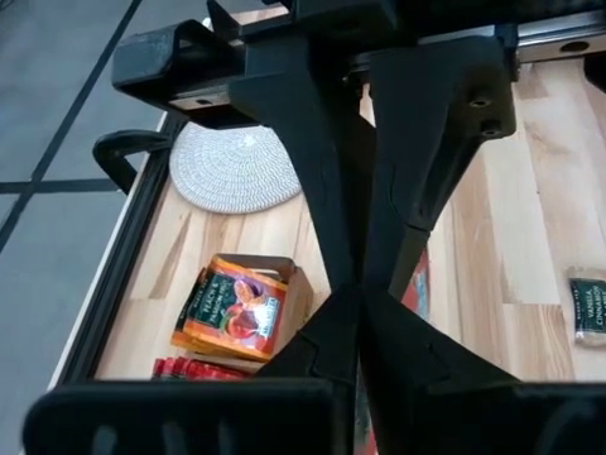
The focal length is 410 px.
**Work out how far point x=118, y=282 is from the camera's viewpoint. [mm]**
423mm

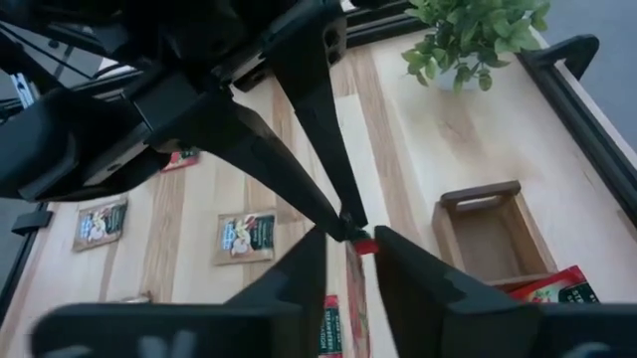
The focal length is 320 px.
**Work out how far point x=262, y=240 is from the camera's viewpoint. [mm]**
381mm

